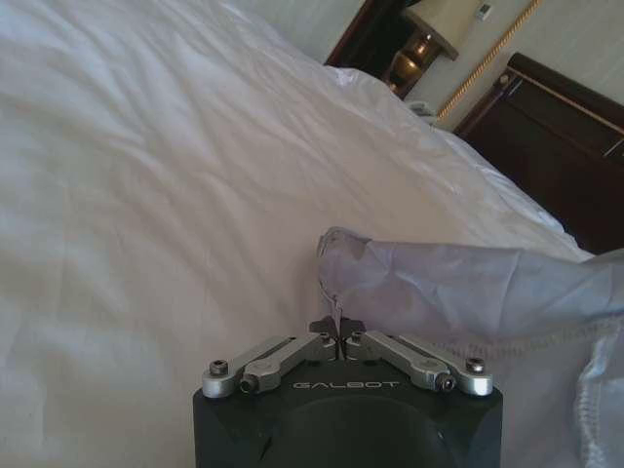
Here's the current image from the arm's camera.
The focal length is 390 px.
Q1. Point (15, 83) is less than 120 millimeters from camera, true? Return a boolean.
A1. False

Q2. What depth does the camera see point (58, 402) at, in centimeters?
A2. Roughly 12.1 centimeters from the viewpoint.

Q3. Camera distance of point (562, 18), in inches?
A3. It's roughly 79.0 inches from the lens.

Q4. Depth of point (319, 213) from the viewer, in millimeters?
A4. I'd estimate 367 millimeters.

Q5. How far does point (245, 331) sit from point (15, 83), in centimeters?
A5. Close to 20.5 centimeters.

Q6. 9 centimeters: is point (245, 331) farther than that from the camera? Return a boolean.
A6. True

